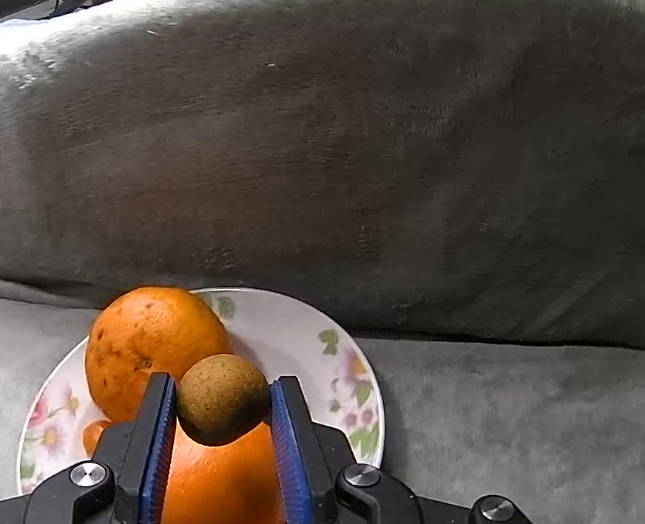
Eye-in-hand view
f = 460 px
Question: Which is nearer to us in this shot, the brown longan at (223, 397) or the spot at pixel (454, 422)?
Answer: The brown longan at (223, 397)

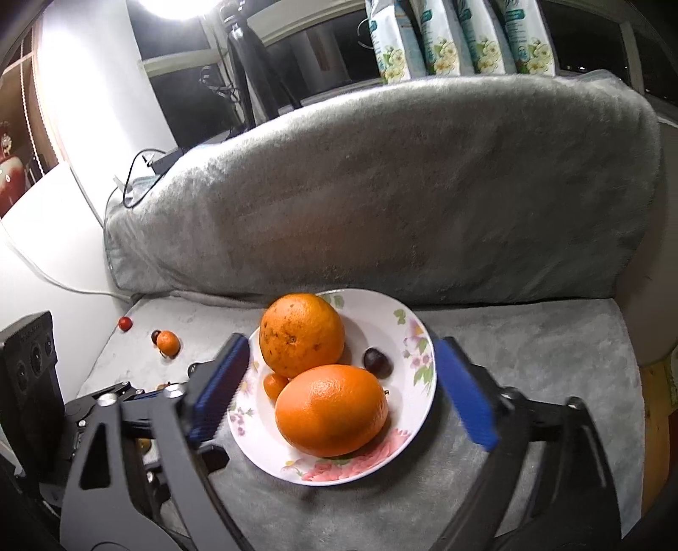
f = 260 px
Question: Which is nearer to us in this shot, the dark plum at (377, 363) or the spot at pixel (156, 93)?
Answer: The dark plum at (377, 363)

